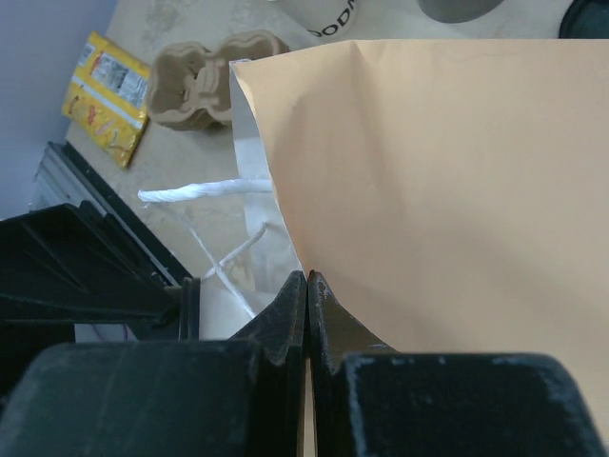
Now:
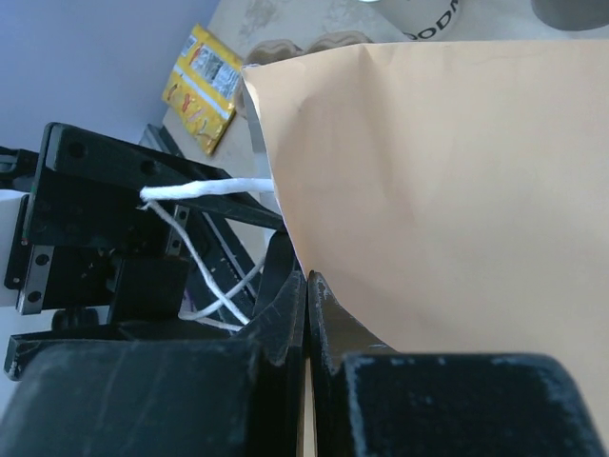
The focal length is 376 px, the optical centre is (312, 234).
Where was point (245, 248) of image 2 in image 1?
[178, 259]
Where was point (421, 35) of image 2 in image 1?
[324, 32]
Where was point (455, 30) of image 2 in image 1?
[355, 27]
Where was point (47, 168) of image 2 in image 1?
moved
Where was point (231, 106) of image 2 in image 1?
[143, 114]
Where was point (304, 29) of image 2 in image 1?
[210, 32]
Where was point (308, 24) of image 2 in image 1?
[214, 27]
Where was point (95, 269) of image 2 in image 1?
moved
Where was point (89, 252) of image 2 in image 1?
moved
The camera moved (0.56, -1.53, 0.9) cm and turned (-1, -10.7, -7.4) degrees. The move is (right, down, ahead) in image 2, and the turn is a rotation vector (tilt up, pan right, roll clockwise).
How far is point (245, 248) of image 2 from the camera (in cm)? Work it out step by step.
Match in image 1: (178, 259)
Lens distortion: small
With the camera's turn undone = (178, 259) rotated by (1, 10.7, 7.4) degrees = (251, 239)
Disparity in y = 239 - 248 = -9 px, too small to triangulate
Depth ≈ 58.8 cm
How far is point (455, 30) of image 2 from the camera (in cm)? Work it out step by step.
Match in image 1: (355, 27)
Lens distortion: small
With the camera's turn undone = (355, 27) rotated by (1, 10.7, 7.4) degrees = (458, 21)
Disparity in y = 21 - 30 = -9 px, too small to triangulate
Depth ≈ 40.4 cm
